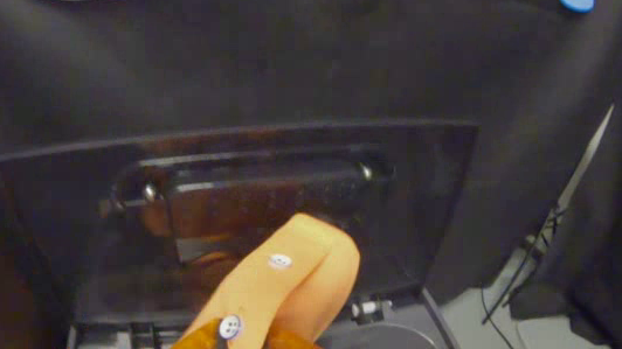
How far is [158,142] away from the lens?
0.22 m

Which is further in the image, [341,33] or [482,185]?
[482,185]

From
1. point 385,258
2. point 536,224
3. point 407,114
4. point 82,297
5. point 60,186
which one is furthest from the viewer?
point 536,224

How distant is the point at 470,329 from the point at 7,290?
158.1cm

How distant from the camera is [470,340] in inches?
52.07

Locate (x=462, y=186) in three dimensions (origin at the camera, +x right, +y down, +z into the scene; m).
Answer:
(0.133, 0.012, 0.317)

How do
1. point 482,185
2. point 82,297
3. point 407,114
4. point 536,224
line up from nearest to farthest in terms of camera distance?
1. point 82,297
2. point 407,114
3. point 482,185
4. point 536,224

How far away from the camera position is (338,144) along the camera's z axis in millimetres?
254

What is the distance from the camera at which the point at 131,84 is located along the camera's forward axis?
411 millimetres

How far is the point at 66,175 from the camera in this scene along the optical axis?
0.681 feet

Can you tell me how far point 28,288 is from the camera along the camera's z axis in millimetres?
242

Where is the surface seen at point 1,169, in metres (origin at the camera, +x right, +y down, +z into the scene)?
(-0.197, -0.003, 0.189)

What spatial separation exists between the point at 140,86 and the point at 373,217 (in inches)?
12.56

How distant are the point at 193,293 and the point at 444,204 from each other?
0.23m

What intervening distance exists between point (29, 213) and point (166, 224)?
0.10m

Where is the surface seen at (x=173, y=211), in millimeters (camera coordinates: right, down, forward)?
(-91, 29, 244)

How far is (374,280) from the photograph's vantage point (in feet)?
1.17

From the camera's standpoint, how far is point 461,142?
29.0 centimetres

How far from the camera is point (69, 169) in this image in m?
0.21

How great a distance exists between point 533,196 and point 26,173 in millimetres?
941

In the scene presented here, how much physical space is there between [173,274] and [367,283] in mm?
183

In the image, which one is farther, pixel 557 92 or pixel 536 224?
pixel 536 224

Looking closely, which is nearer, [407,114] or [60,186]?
[60,186]
